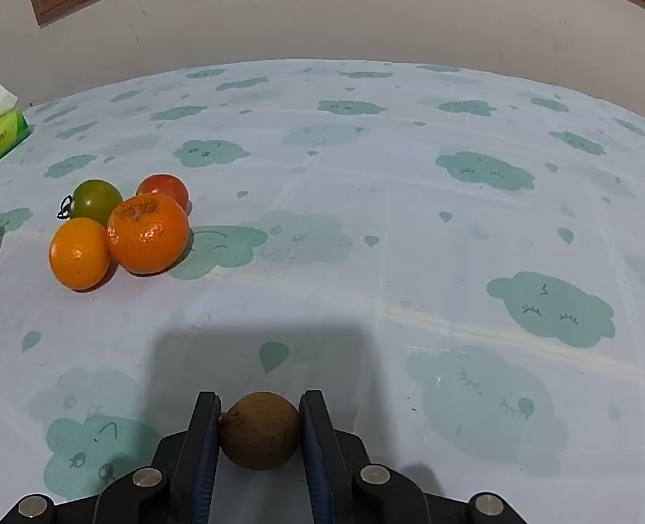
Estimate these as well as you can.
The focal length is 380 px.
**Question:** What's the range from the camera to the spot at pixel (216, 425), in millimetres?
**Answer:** 99 mm

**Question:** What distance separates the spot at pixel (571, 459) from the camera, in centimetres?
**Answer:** 10.3 cm

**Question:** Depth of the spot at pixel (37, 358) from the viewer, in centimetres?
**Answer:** 14.1 cm

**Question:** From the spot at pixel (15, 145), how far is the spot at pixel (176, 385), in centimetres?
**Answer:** 55.8 cm

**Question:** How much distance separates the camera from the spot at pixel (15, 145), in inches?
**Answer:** 16.9 in

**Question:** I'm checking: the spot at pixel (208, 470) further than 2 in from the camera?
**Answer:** Yes

